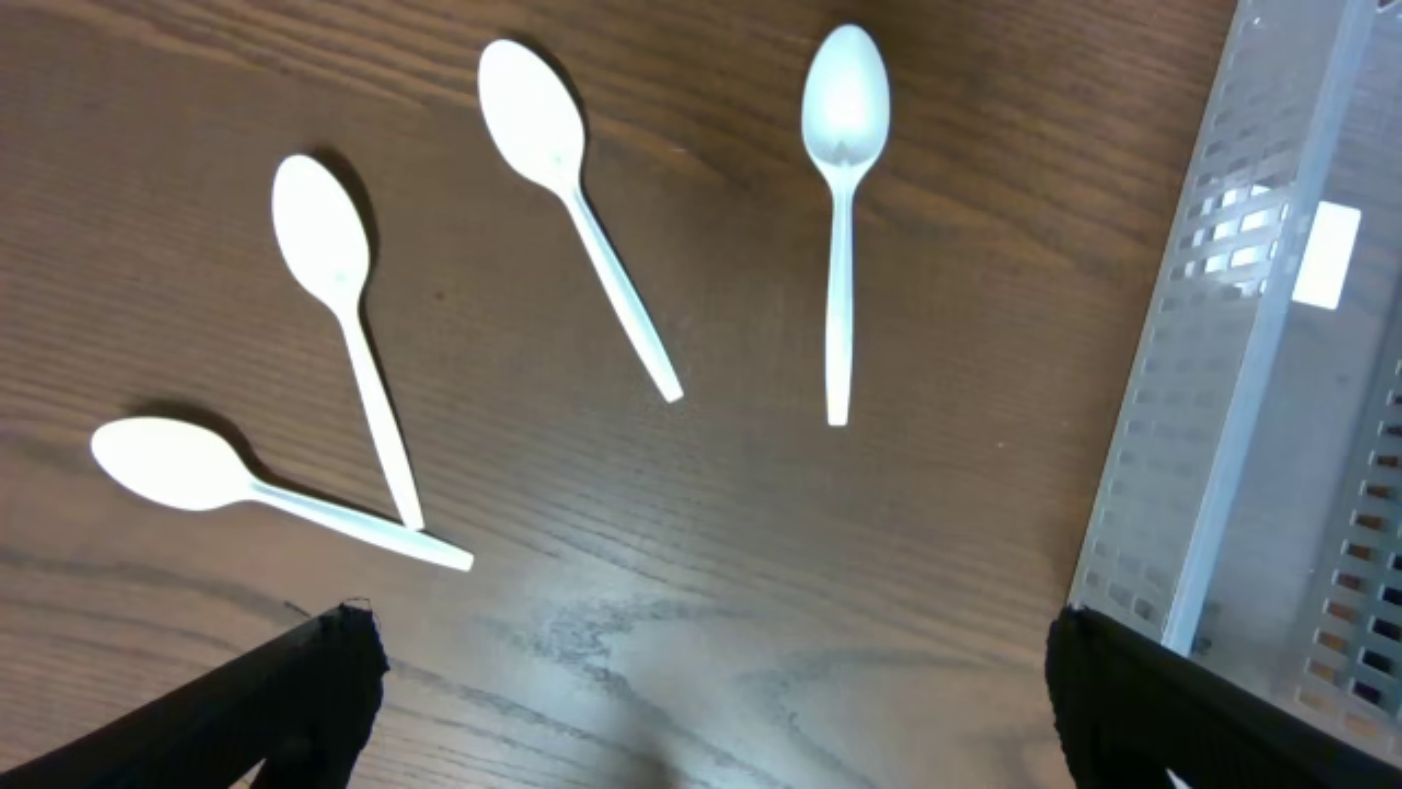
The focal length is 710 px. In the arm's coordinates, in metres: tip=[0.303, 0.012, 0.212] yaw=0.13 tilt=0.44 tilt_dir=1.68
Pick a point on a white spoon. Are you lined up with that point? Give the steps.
White spoon: at (318, 229)
Where the gripper would land: (699, 464)
Offset right in the image ≈ -0.166 m
Offset up in the image ≈ 0.101 m
Image right, in the arm's axes = (cos(yaw), sin(yaw)) = (cos(0.13), sin(0.13)) = (0.992, 0.130)
Image up, in the arm's axes = (-sin(yaw), cos(yaw)) = (-0.130, 0.992)
Move = offset right * image right + offset up * image up = -0.166 * (0.992, 0.130) + 0.101 * (-0.130, 0.992) = (-0.178, 0.079) m
Target = tip + move = (0.303, 0.012) + (-0.178, 0.079) = (0.125, 0.091) m
Length of the move = sqrt((-0.178)^2 + 0.079^2) = 0.195 m
Lined up (within 0.02 m)? 0.195 >= 0.02, so no
